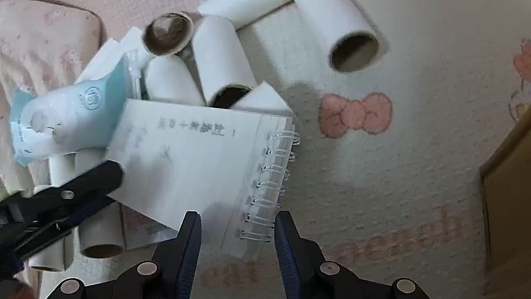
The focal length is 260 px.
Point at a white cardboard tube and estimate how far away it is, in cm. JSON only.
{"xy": [225, 73], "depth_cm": 17.4}
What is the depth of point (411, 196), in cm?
12.4
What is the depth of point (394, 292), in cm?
6.1
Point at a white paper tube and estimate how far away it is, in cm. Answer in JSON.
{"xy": [341, 31], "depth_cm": 15.2}
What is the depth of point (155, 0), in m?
0.291
